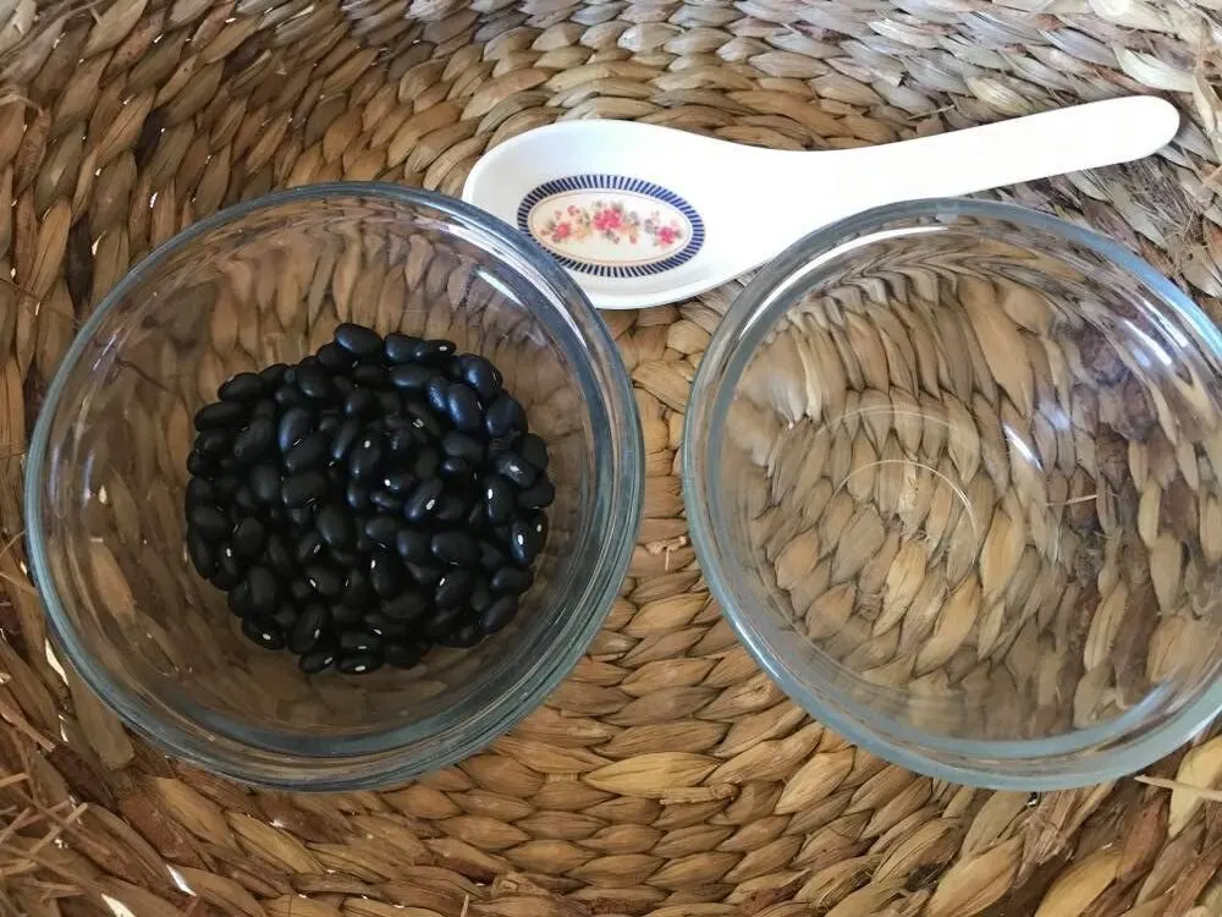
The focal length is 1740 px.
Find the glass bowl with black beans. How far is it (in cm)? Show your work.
Pixel: (334, 487)
Edge pixels: (84, 677), (583, 301)
Apparent size = sqrt((583 - 84)**2 + (677 - 301)**2) = 625 px
True size ~ 11.1 cm
Distance from the camera = focal length * true size / apparent size = 1740 * 11.1 / 625 = 30.9 cm
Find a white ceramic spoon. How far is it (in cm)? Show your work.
Pixel: (757, 193)
Edge pixels: (463, 198), (1172, 135)
Apparent size = sqrt((1172 - 463)**2 + (198 - 135)**2) = 712 px
True size ~ 13.9 cm
Distance from the camera = focal length * true size / apparent size = 1740 * 13.9 / 712 = 34.0 cm
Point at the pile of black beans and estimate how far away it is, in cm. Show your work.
Pixel: (369, 500)
Edge pixels: (190, 515), (552, 486)
Apparent size = sqrt((552 - 190)**2 + (515 - 486)**2) = 363 px
True size ~ 6.4 cm
Distance from the camera = focal length * true size / apparent size = 1740 * 6.4 / 363 = 30.7 cm
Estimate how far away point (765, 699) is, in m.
0.33
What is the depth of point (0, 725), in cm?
29.4
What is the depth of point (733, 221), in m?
0.34
